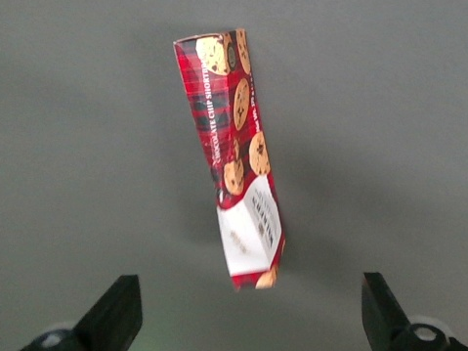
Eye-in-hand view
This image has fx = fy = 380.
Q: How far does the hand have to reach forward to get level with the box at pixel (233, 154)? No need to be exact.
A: 179 mm
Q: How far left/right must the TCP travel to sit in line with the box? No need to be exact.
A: Left 25 mm
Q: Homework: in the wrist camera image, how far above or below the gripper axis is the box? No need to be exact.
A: Up 22 mm
